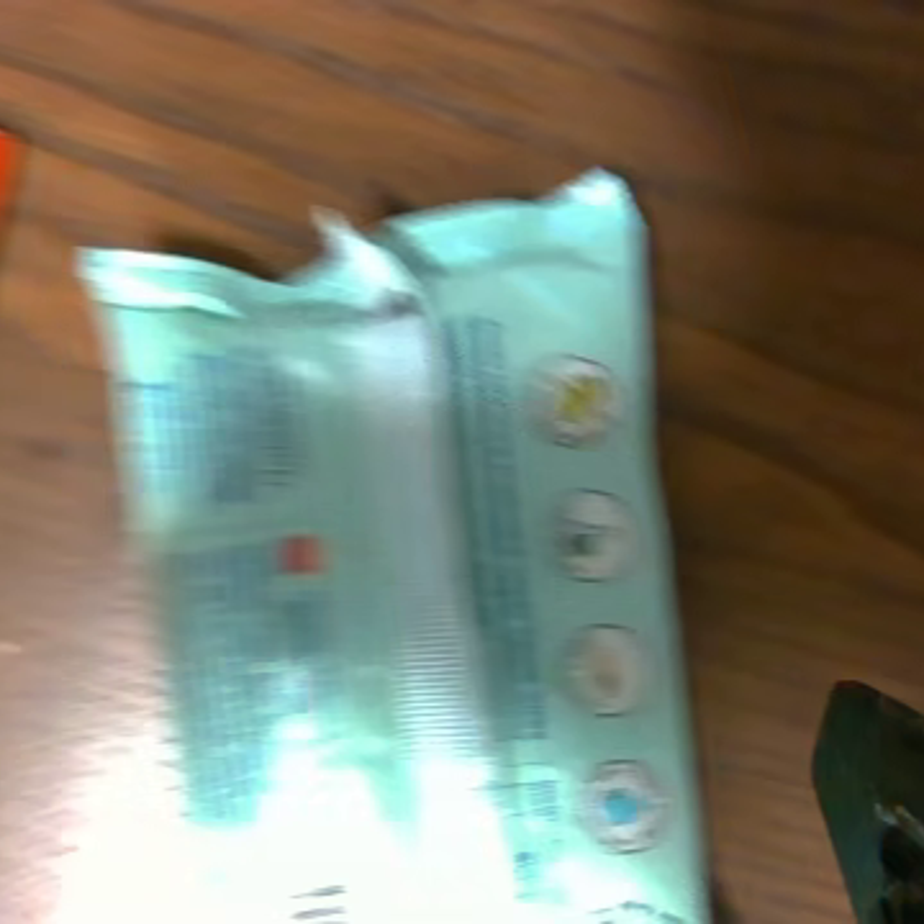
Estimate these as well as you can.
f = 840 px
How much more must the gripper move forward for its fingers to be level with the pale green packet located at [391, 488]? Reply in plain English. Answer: Depth-wise, along the approach, the pale green packet located at [391, 488] lies in front of the fingers by 39 mm.
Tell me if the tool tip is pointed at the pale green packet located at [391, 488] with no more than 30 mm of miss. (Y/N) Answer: Y
